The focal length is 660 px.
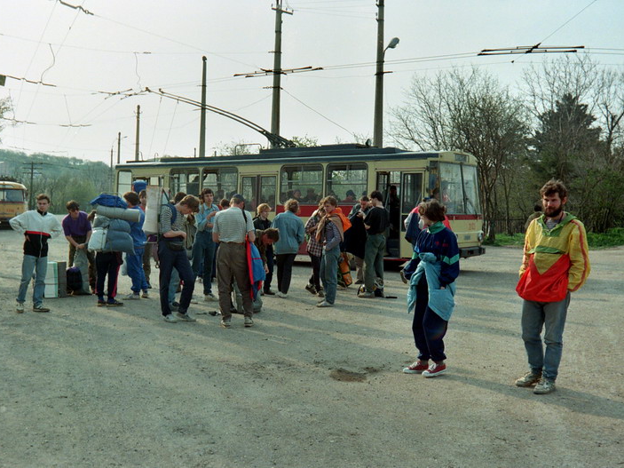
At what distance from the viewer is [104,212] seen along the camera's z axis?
33.7ft

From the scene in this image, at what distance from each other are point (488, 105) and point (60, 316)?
25631 millimetres

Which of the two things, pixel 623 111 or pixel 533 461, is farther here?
pixel 623 111

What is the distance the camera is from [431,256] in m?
6.22

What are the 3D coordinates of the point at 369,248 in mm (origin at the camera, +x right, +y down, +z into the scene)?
(1006, 248, 11566)

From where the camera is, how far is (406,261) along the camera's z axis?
57.8ft

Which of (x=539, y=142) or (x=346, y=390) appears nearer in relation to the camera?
(x=346, y=390)

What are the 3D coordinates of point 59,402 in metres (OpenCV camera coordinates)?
(-1.99, 1.33, 5.23)

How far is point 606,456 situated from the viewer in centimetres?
419

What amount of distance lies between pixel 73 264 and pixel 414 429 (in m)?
9.57

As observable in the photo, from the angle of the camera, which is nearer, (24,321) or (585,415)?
(585,415)

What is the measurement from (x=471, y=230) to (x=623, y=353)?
9797 millimetres

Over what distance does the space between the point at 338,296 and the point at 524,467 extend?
7953mm

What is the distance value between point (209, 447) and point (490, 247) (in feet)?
81.2

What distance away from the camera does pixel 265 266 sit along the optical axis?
506 inches

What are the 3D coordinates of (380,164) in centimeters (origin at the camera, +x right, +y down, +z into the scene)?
(173, -175, 1676)

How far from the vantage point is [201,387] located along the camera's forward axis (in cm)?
575

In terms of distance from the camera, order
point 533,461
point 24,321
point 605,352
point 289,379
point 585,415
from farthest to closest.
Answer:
point 24,321
point 605,352
point 289,379
point 585,415
point 533,461

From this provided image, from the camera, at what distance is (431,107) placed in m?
33.0

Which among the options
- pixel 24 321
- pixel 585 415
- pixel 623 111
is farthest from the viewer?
pixel 623 111

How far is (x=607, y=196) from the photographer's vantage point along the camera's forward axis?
2914cm

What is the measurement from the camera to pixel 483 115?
30.8 m

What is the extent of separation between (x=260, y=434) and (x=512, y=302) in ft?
25.5
